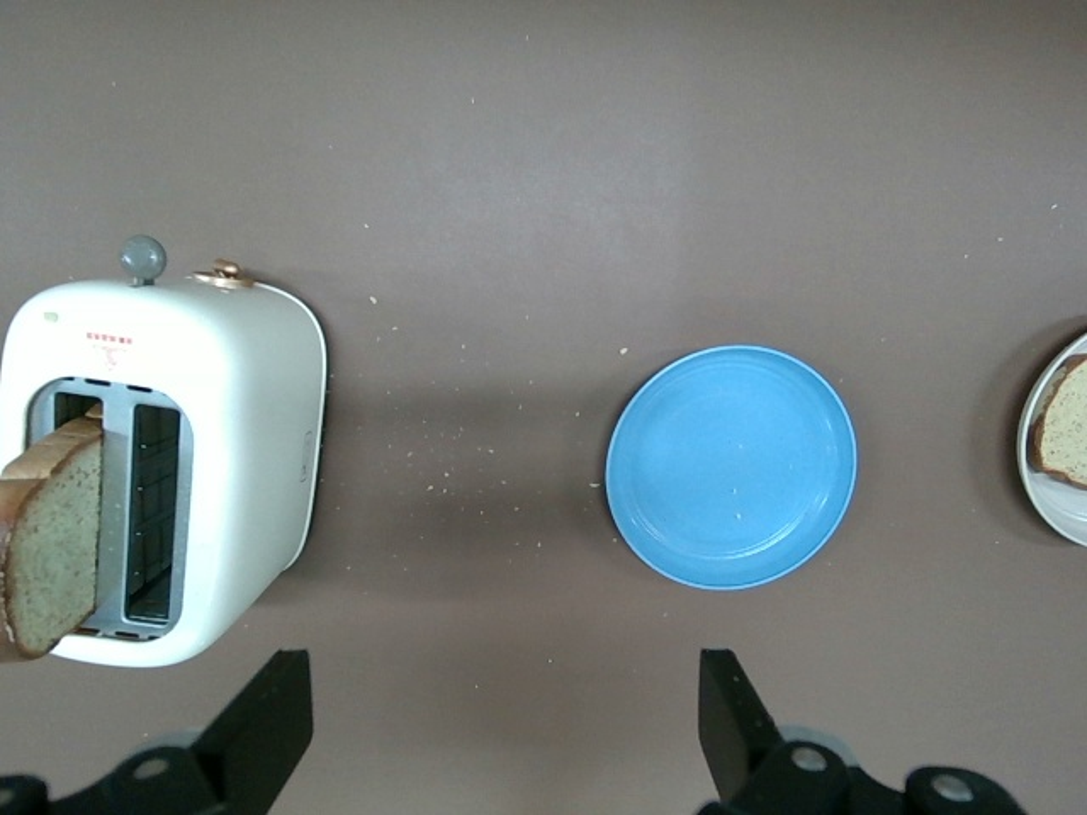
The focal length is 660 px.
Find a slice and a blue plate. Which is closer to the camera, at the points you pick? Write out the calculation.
Slice: at (51, 488), depth ≈ 31.7 cm
Blue plate: at (734, 449), depth ≈ 53.3 cm
Comparison: 31.7 < 53.3
Closer to the camera: slice
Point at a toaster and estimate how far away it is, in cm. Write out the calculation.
Position in the image: (201, 365)
Opposite edges: (163, 252), (163, 664)
Apparent span = 664 − 252 = 412 px
Real span ≈ 23.6 cm
Distance from the camera = focal length × real span / apparent span = 660 × 23.6 / 412 = 37.8 cm
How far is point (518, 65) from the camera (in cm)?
47.6
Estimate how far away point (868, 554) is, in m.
0.561
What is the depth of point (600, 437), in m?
0.532
